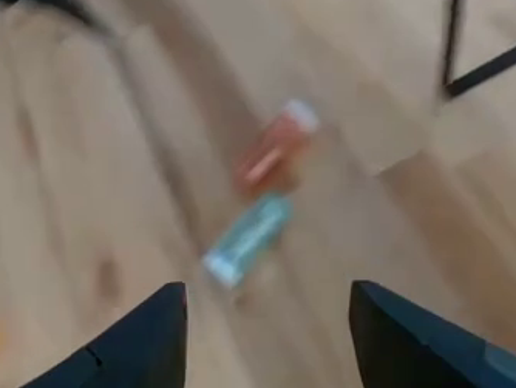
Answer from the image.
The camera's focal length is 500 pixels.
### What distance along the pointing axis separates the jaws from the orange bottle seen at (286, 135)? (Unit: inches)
around 10.3 inches

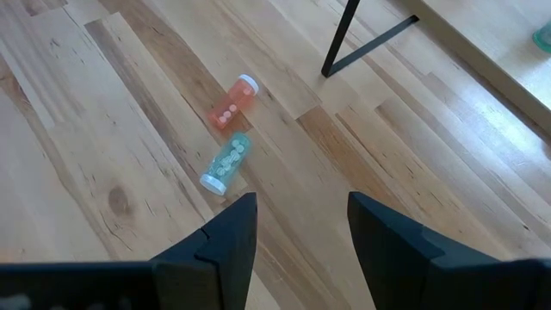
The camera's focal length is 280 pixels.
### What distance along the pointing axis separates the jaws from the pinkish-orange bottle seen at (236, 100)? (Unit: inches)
around 8.7 inches

